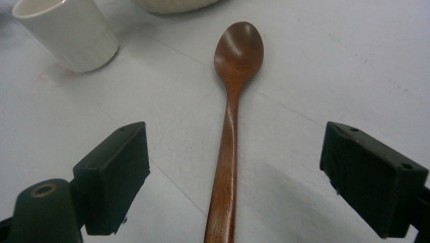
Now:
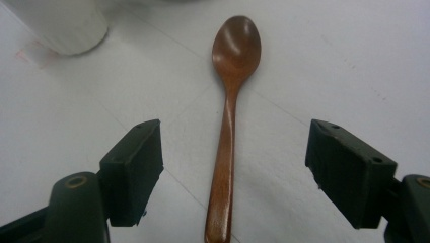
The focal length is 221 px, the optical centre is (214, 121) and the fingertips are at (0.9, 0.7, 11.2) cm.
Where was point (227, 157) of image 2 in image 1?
[228, 159]
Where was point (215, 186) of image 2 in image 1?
[216, 190]
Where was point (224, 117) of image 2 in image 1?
[225, 119]
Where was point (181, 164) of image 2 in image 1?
[181, 169]
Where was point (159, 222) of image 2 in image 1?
[156, 231]
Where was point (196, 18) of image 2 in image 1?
[200, 30]
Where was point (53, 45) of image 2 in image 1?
[68, 64]
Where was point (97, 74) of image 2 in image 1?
[106, 88]
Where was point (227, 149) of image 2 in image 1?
[229, 150]
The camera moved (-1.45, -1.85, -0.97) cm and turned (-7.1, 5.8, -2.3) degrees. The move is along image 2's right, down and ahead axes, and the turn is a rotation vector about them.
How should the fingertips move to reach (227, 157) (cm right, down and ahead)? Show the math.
Same point in image 1: (228, 159)
Lens distortion: small
Corrected for the turn = (228, 159) rotated by (7.1, -5.8, 2.3) degrees = (205, 131)
Parallax in y = 131 - 157 = -26 px
Pixels from centre = 131 - 121 = 10 px
Depth = (focal length * move down - pixels from centre * move ahead) / parallax = (221 * (-1.85) - 10 * (-0.97)) / (-26) = (-408.85 - (-9.7)) / (-26) = -399.15 / (-26) = 15.4 cm
Right of the camera = (x - centre x) * depth / focal length = (227 - 214) * 15.4 / 221 = 0.9 cm
Down from the camera = (y - centre y) * depth / focal length = (157 - 121) * 15.4 / 221 = 2.5 cm
From the fingertips = (right, down, depth) - fingertips = (0.9, 2.5, 15.4) - (0.9, 0.7, 11.2) = (0.0, 1.8, 4.2) cm
Between the fingers? no
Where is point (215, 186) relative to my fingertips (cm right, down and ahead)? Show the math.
Same point in image 1: (216, 190)
Lens distortion: small
Corrected for the turn = (216, 190) rotated by (7.1, -5.8, 2.3) degrees = (192, 161)
Parallax in y = 161 - 186 = -25 px
Pixels from centre = 161 - 121 = 40 px
Depth = (focal length * move down - pixels from centre * move ahead) / parallax = (221 * (-1.85) - 40 * (-0.97)) / (-25) = (-408.85 - (-38.8)) / (-25) = -370.05 / (-25) = 14.8 cm
Right of the camera = (x - centre x) * depth / focal length = (215 - 214) * 14.8 / 221 = 0.1 cm
Down from the camera = (y - centre y) * depth / focal length = (186 - 121) * 14.8 / 221 = 4.4 cm
From the fingertips = (right, down, depth) - fingertips = (0.1, 4.4, 14.8) - (0.9, 0.7, 11.2) = (-0.8, 3.7, 3.6) cm
Between the fingers? no
